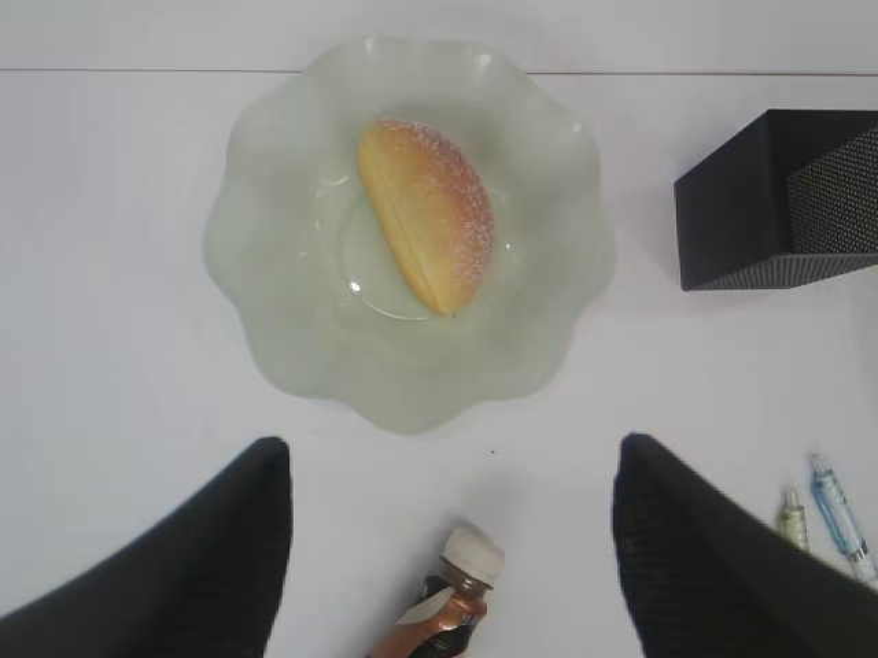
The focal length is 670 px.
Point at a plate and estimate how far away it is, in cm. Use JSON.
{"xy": [275, 329], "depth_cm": 36.4}
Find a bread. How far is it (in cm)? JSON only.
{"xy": [425, 213], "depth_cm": 35.8}
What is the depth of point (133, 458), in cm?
39.1
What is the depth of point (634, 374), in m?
0.416
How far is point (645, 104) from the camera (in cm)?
44.3
